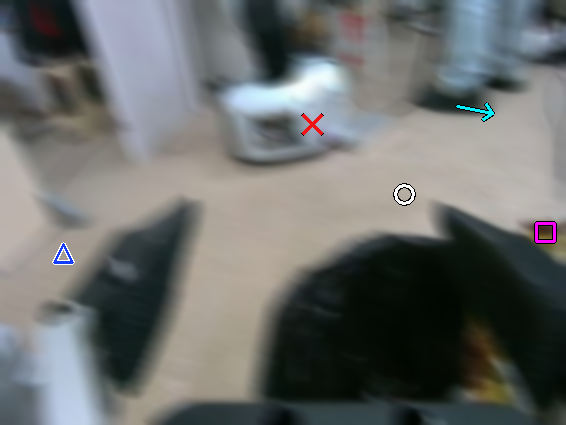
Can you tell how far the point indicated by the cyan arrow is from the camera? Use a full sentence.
In camera coordinates, the point indicated by the cyan arrow has a depth of 110.5 cm.
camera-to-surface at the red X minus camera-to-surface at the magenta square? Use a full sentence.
The surface at the red X sits deeper in the scene than the surface at the magenta square, by 87.7 cm.
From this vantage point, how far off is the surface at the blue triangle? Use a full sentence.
Looking through the camera, the surface at the blue triangle is about 102.9 cm away.
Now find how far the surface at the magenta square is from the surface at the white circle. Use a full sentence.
The Euclidean distance from the surface at the white circle to the surface at the magenta square measures 66.6 cm.
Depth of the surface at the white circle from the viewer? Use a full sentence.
The camera sees the surface at the white circle at a depth of 84.3 cm.
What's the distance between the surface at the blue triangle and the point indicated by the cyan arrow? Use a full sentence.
The surface at the blue triangle and the point indicated by the cyan arrow sit about 165.4 cm from each other.
